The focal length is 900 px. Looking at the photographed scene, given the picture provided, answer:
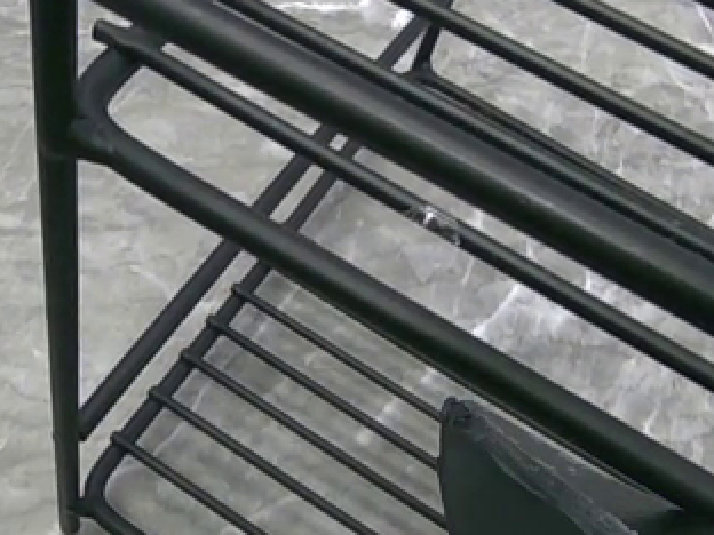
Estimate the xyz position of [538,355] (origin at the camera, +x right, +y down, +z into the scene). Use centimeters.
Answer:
(5.4, 2.7, 28.1)

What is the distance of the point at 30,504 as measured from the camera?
21.4 cm

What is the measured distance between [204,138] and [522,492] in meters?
0.215

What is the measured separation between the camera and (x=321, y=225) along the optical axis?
0.290 metres

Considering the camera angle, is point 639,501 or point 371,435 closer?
point 639,501

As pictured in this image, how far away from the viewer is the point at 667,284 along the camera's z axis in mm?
87

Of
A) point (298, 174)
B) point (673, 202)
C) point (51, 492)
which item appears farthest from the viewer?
point (673, 202)

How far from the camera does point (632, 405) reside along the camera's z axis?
0.279 metres

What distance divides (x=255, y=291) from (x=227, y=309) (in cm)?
1.4

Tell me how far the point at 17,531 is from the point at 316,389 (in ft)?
0.292

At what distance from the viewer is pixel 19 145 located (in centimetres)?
27.9

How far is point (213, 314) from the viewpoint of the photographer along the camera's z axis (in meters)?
0.259

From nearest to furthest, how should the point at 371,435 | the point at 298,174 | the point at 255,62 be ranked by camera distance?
the point at 255,62
the point at 371,435
the point at 298,174

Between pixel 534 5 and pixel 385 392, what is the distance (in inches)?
7.86

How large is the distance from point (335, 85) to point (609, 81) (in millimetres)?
299

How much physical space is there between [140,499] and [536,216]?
0.165 m

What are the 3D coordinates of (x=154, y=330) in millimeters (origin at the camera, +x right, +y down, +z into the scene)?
(-52, 16, 225)

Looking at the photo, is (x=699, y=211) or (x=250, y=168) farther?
(x=699, y=211)

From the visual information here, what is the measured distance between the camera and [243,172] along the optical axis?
0.296 meters

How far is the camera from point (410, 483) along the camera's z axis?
246 mm

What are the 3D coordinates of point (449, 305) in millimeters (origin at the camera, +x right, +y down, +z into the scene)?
(28, 12, 284)

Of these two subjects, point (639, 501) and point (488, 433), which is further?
point (488, 433)

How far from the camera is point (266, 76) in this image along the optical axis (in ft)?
0.298
